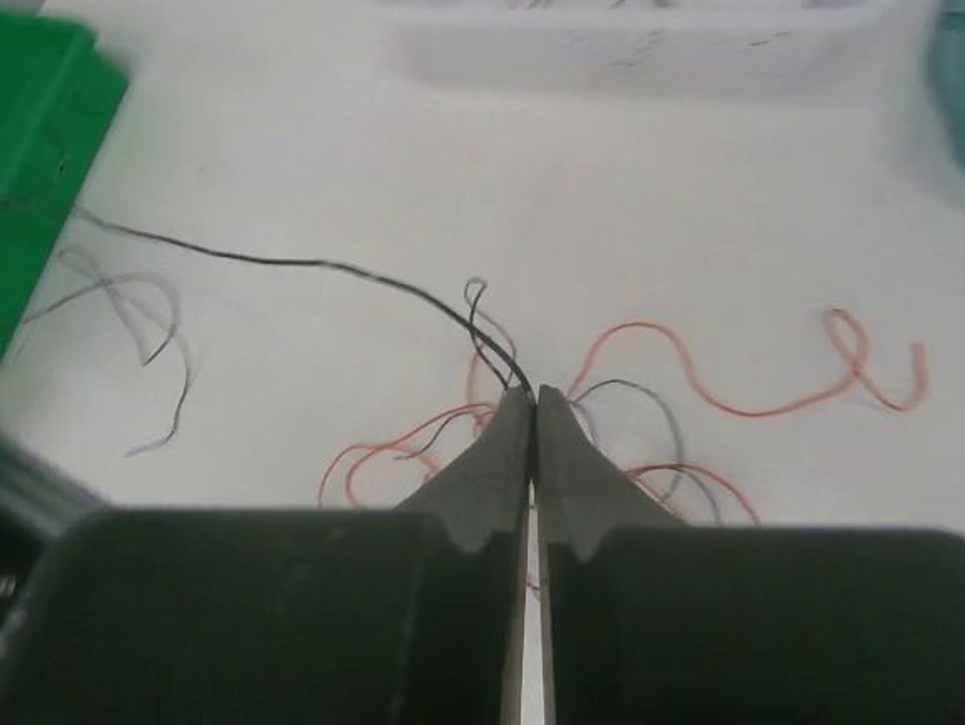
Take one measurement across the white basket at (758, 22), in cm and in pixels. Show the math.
True size ≈ 30.8 cm
Opposite edges: (374, 8), (894, 8)
Apparent size = 894 − 374 = 520 px
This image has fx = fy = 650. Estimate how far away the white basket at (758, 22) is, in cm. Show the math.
Distance = focal length × true size ÷ apparent size = 650 × 30.8 ÷ 520 = 38.5 cm
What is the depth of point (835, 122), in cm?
44.1
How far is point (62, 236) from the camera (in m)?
0.578
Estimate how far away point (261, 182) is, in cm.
54.1
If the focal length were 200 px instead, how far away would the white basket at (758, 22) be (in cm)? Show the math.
Distance = focal length × true size ÷ apparent size = 200 × 30.8 ÷ 520 = 11.8 cm
